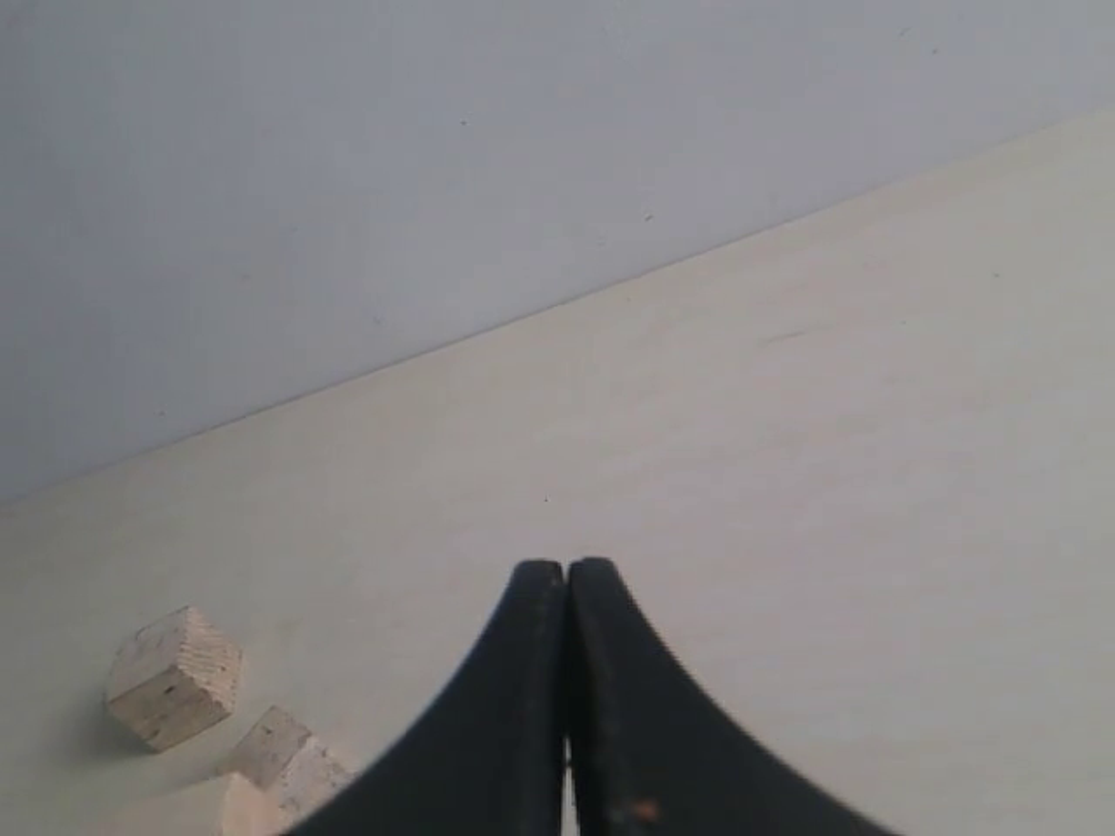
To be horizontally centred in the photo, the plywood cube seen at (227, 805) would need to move right.
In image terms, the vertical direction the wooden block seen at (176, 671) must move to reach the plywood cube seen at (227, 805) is down.
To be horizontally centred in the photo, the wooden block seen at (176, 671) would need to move right.
